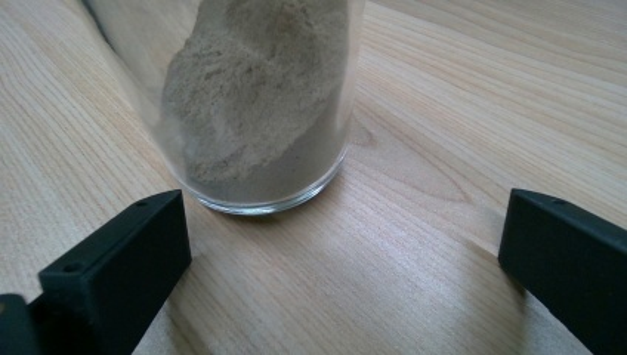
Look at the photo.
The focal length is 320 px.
Which would the camera see as farther away: point (22,51) or the jar at pixel (252,104)?
point (22,51)

Estimate how far from the lens point (349,204) is.
144 mm

Can you tell me whether point (73,88) or point (493,261) is closer to the camera?
point (493,261)

For my depth test, please say which of point (269,302) and point (447,188) is the farther object.
point (447,188)

